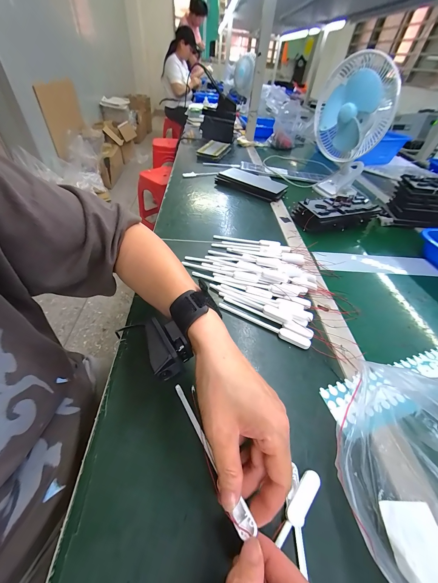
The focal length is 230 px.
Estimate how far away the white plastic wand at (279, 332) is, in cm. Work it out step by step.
Edge pixels: (218, 303), (310, 346)
Real size ≈ 15.4 cm
Size in the image = sqrt((310 - 218)^2 + (346 - 303)^2) = 102 px
Depth = focal length * real size / size in the image = 230 * 15.4 / 102 = 34.7 cm
